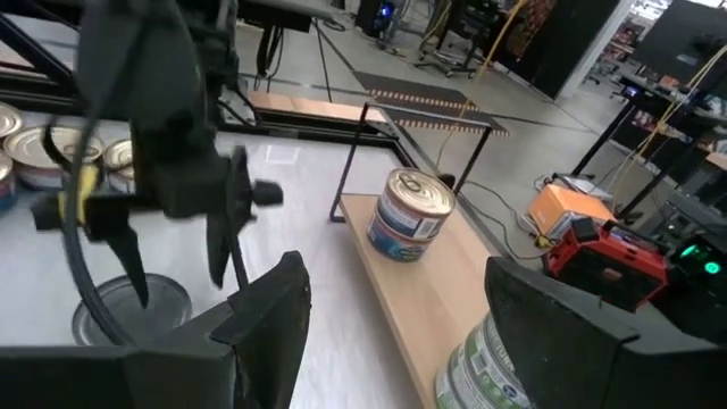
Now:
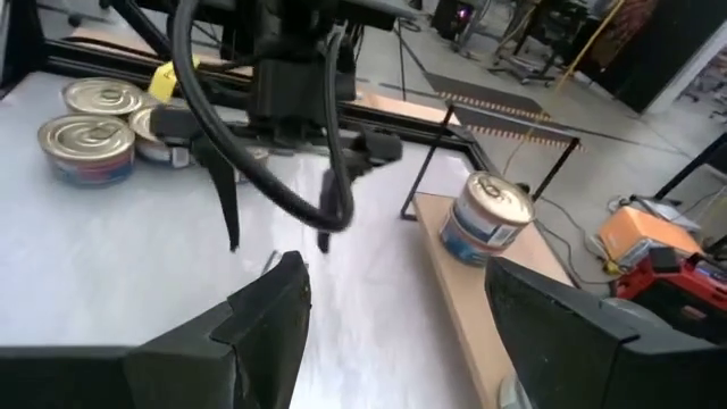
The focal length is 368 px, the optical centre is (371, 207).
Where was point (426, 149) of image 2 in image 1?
[348, 149]
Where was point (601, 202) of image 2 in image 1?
[528, 183]
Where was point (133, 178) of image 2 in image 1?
[16, 209]
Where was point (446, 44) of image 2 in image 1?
[372, 42]
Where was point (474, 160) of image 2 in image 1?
[400, 155]
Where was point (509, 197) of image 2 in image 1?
[430, 190]
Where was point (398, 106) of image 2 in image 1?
[322, 107]
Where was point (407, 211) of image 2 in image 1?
[335, 214]
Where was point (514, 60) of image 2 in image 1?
[437, 55]
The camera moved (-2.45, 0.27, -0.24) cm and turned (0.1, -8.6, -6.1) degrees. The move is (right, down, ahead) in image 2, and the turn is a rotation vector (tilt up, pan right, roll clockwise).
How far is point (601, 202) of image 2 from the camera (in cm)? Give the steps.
In image 1: (528, 183)
Lens distortion: small
With the camera's turn undone = (528, 183) rotated by (-0.1, 8.6, 6.1) degrees = (600, 203)
Shift in x = 600 − 601 = -1 px, too small to triangulate
Depth by eye ≈ 301.9 cm
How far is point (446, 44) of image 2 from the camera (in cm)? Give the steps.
In image 1: (372, 42)
Lens distortion: small
With the camera's turn undone = (372, 42) rotated by (-0.1, 8.6, 6.1) degrees = (445, 44)
Shift in x = 445 − 446 = -1 px, too small to triangulate
Depth by eye ≈ 517.7 cm
